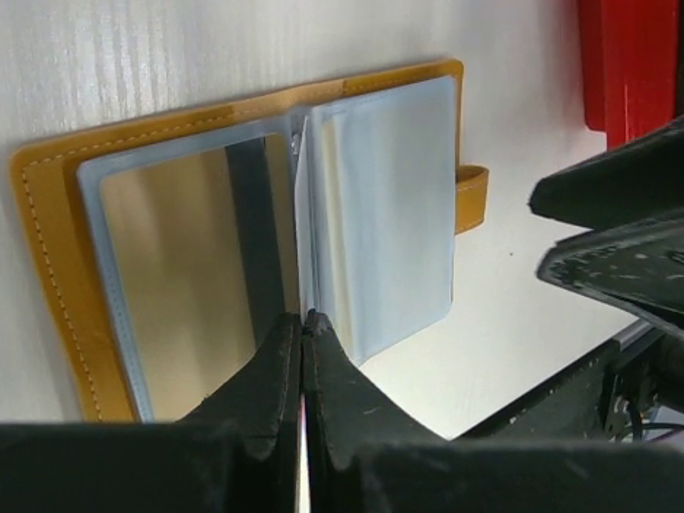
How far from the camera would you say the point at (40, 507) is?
0.030 meters

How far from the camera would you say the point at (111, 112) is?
0.132 meters

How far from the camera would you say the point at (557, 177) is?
0.202 meters

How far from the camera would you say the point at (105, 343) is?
0.140 meters

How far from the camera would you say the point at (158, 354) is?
0.146 meters

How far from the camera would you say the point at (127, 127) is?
0.134 meters

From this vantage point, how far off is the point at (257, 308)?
0.169 meters

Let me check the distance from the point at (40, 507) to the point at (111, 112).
0.119 meters

